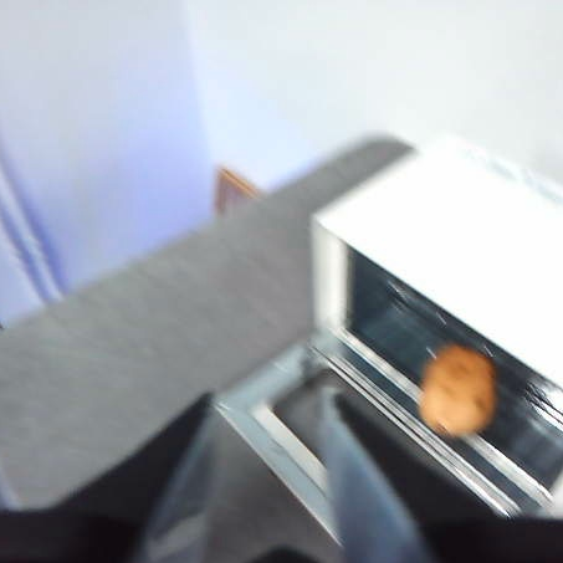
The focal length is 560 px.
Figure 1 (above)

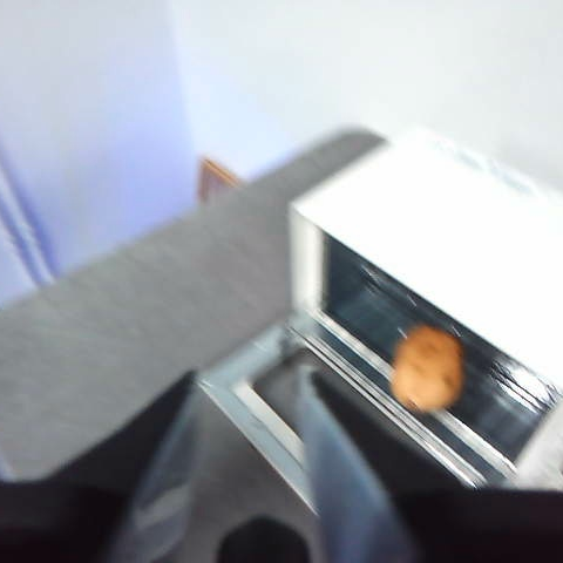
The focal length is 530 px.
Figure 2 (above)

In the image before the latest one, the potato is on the right.
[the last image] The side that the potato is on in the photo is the right.
